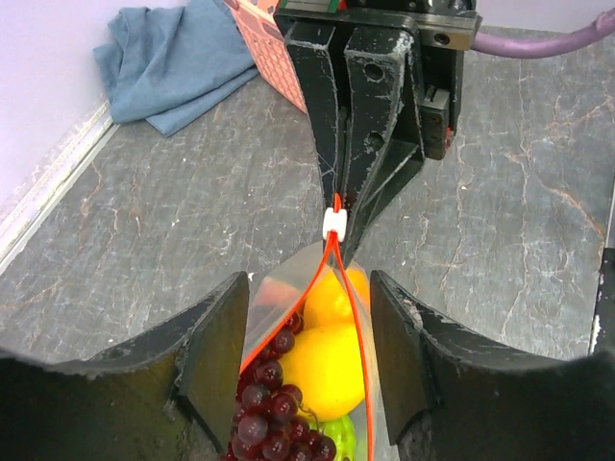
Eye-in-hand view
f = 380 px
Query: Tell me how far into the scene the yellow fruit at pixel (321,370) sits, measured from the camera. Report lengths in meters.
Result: ~0.27 meters.
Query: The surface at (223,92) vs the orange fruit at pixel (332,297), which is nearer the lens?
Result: The orange fruit at pixel (332,297).
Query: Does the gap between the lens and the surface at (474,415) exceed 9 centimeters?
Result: No.
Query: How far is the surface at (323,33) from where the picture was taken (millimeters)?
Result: ~143 millimeters.
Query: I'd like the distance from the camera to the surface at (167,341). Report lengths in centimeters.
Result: ~8 centimeters.
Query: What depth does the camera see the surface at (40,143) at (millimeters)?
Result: ~566 millimeters.
